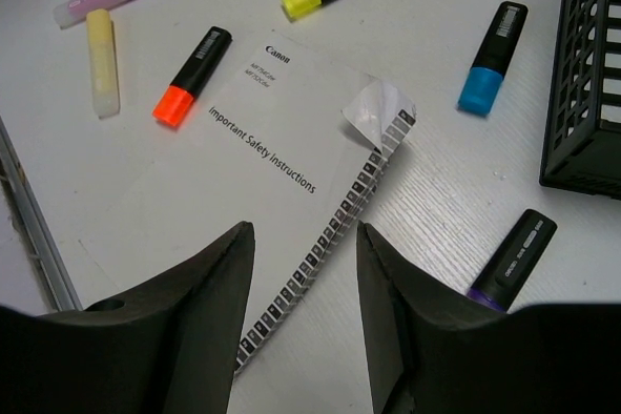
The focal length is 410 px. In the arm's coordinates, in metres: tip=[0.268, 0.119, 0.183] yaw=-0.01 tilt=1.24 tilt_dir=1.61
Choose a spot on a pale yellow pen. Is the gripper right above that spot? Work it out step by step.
Pale yellow pen: pixel (98, 20)
Going straight down, the gripper lands at: (348, 286)
Error right in the picture ≈ -0.248 m
Error up in the picture ≈ 0.264 m
Picture right, in the arm's axes = (cos(yaw), sin(yaw)) = (cos(-0.01), sin(-0.01)) = (1.000, -0.010)
Picture up, in the arm's axes = (-sin(yaw), cos(yaw)) = (0.010, 1.000)
Move = error right * picture right + error up * picture up = -0.248 * (1.000, -0.010) + 0.264 * (0.010, 1.000) = (-0.245, 0.266) m
New position = tip + move = (0.268, 0.119) + (-0.245, 0.266) = (0.023, 0.385) m
Distance to move = sqrt((-0.245)^2 + 0.266^2) = 0.362 m
Lined up (within 0.02 m)? 0.362 >= 0.02, so no
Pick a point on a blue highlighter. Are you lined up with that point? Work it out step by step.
Blue highlighter: pixel (483, 81)
Going straight down, the gripper lands at: (348, 286)
Error right in the picture ≈ 0.113 m
Error up in the picture ≈ 0.155 m
Picture right, in the arm's axes = (cos(yaw), sin(yaw)) = (cos(-0.01), sin(-0.01)) = (1.000, -0.010)
Picture up, in the arm's axes = (-sin(yaw), cos(yaw)) = (0.010, 1.000)
Move = error right * picture right + error up * picture up = 0.113 * (1.000, -0.010) + 0.155 * (0.010, 1.000) = (0.115, 0.154) m
New position = tip + move = (0.268, 0.119) + (0.115, 0.154) = (0.383, 0.273) m
Distance to move = sqrt(0.115^2 + 0.154^2) = 0.192 m
Lined up (within 0.02 m)? 0.192 >= 0.02, so no
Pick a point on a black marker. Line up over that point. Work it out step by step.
Black marker: pixel (502, 277)
Going straight down, the gripper lands at: (348, 286)
Error right in the picture ≈ 0.108 m
Error up in the picture ≈ 0.002 m
Picture right, in the arm's axes = (cos(yaw), sin(yaw)) = (cos(-0.01), sin(-0.01)) = (1.000, -0.010)
Picture up, in the arm's axes = (-sin(yaw), cos(yaw)) = (0.010, 1.000)
Move = error right * picture right + error up * picture up = 0.108 * (1.000, -0.010) + 0.002 * (0.010, 1.000) = (0.108, 0.001) m
New position = tip + move = (0.268, 0.119) + (0.108, 0.001) = (0.376, 0.120) m
Distance to move = sqrt(0.108^2 + 0.001^2) = 0.108 m
Lined up before the move (within 0.02 m)? 0.108 >= 0.02, so no
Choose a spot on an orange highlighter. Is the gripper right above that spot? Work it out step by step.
Orange highlighter: pixel (187, 85)
Going straight down, the gripper lands at: (348, 286)
Error right in the picture ≈ -0.142 m
Error up in the picture ≈ 0.178 m
Picture right, in the arm's axes = (cos(yaw), sin(yaw)) = (cos(-0.01), sin(-0.01)) = (1.000, -0.010)
Picture up, in the arm's axes = (-sin(yaw), cos(yaw)) = (0.010, 1.000)
Move = error right * picture right + error up * picture up = -0.142 * (1.000, -0.010) + 0.178 * (0.010, 1.000) = (-0.140, 0.179) m
New position = tip + move = (0.268, 0.119) + (-0.140, 0.179) = (0.128, 0.298) m
Distance to move = sqrt((-0.140)^2 + 0.179^2) = 0.227 m
Lined up (within 0.02 m)? 0.227 >= 0.02, so no
